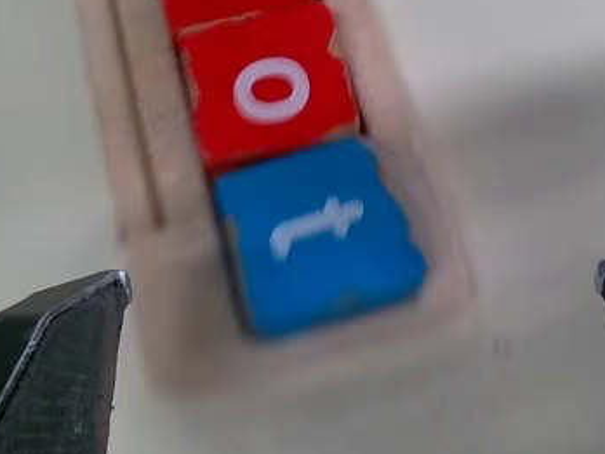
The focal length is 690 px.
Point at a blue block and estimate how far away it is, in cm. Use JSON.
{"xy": [320, 240], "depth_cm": 11.9}
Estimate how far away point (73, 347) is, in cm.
7.9
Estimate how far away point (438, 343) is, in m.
0.12
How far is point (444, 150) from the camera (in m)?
0.14
